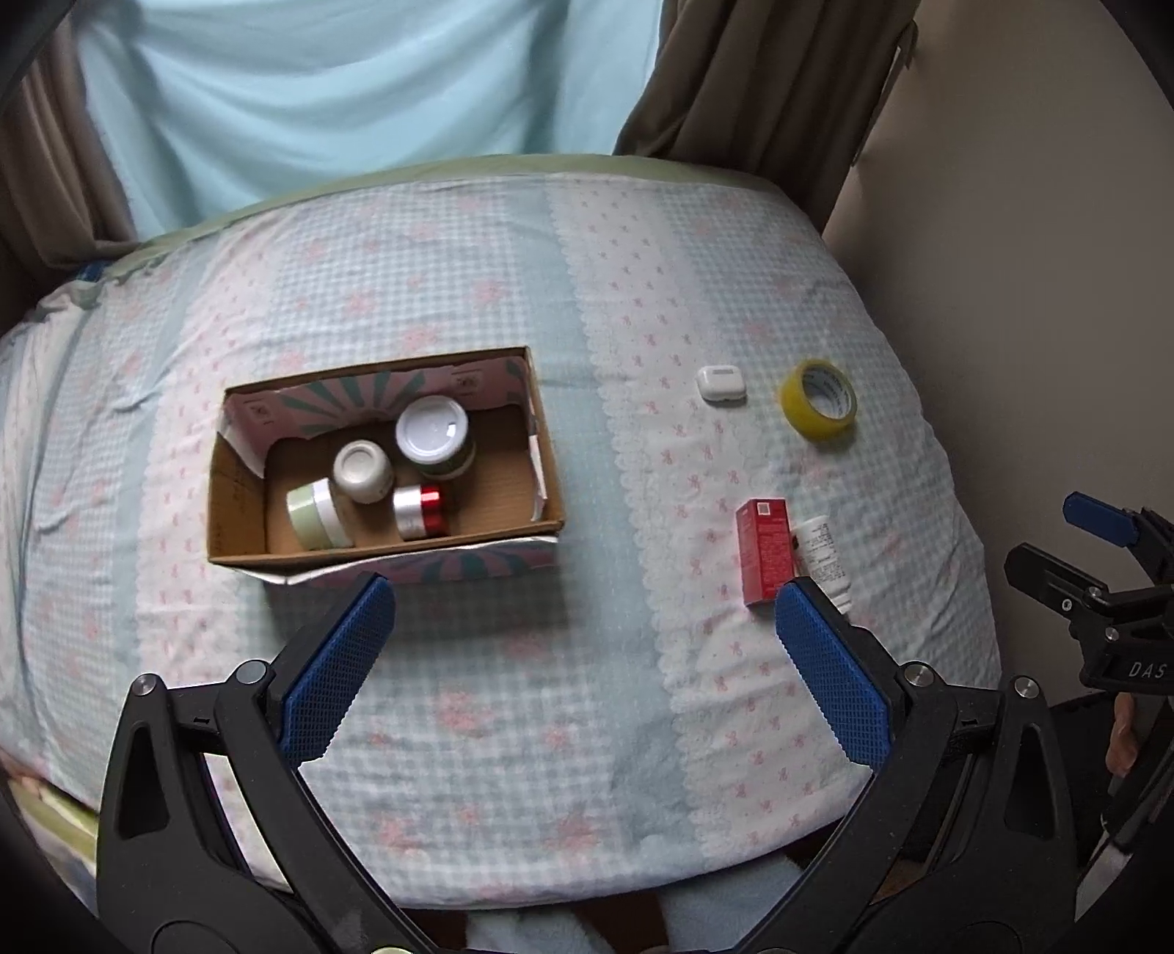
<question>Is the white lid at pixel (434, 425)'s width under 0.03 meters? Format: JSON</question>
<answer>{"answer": false}</answer>
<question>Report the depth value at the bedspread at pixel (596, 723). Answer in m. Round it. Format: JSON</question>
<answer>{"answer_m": 0.35}</answer>
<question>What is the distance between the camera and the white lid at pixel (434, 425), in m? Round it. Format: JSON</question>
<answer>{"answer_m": 0.40}</answer>
